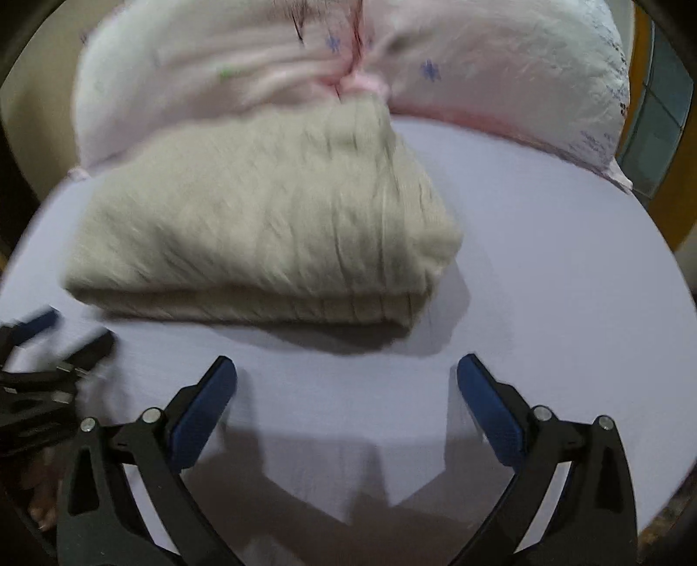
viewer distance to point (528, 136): 25.5 centimeters
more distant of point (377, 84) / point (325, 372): point (377, 84)
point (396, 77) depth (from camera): 23.8 centimeters
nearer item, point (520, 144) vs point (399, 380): point (399, 380)
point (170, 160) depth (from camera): 11.1 centimeters
